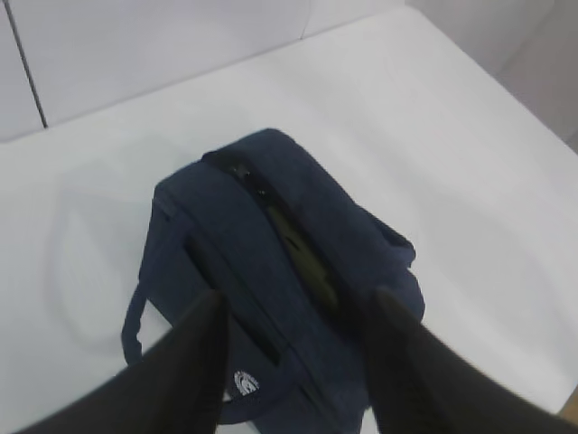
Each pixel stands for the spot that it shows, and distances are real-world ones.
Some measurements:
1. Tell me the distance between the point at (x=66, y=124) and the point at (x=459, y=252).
Roughly 0.505 metres in a straight line.
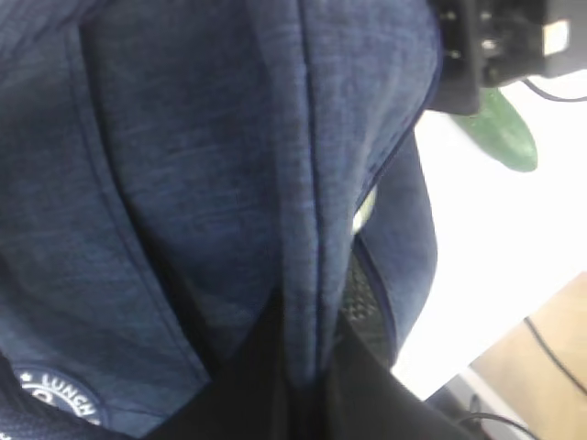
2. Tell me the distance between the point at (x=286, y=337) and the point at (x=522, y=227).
Roughly 0.340 metres in a straight line.
